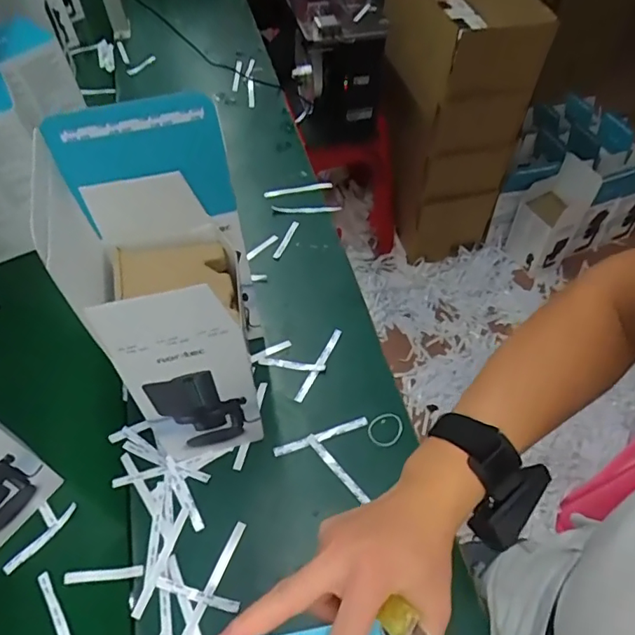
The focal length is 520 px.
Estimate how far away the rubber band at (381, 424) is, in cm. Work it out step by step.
Edge pixels: (367, 430), (403, 430)
Physical size ≈ 4.5 cm
Size in the image = 403 - 367 = 36 px
Depth = focal length · physical size / size in the image = 520 · 4.5 / 36 = 65.0 cm
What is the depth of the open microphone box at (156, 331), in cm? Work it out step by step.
Edge pixels: (112, 105), (178, 458)
Physical size ≈ 36.1 cm
Size in the image = √((178 - 112)² + (458 - 105)²) = 359 px
Depth = focal length · physical size / size in the image = 520 · 36.1 / 359 = 52.3 cm
